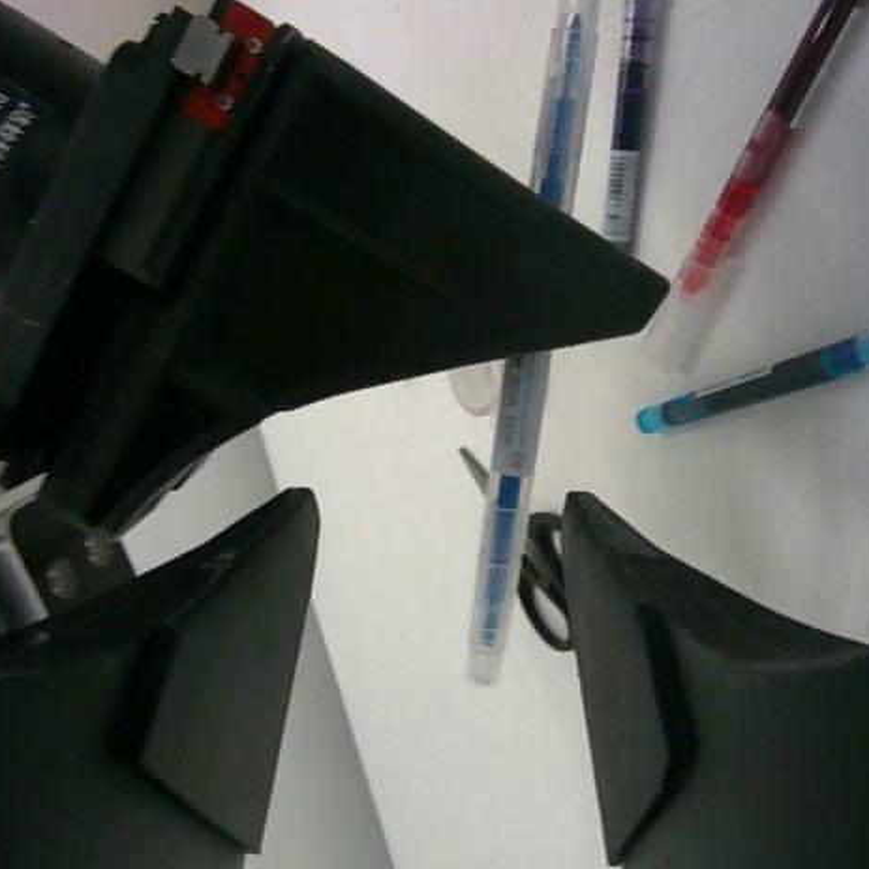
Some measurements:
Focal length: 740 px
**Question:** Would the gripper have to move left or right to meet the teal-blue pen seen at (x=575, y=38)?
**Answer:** right

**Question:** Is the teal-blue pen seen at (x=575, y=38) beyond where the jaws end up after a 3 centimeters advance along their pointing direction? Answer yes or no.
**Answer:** yes

